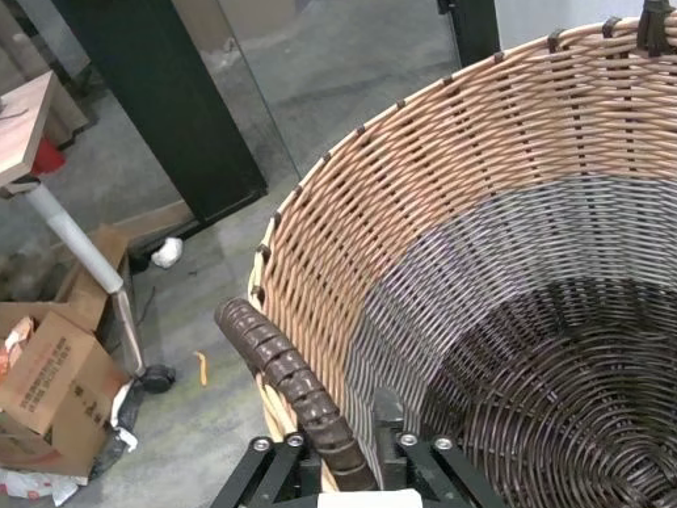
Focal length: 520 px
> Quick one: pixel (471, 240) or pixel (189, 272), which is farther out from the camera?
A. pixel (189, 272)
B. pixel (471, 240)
A
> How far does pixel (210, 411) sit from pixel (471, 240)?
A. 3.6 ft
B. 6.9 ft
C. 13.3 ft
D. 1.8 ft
A
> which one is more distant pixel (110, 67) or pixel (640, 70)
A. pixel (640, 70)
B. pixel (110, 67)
B
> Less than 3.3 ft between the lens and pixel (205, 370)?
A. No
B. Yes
A
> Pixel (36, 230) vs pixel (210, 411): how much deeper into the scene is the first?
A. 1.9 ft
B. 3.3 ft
A
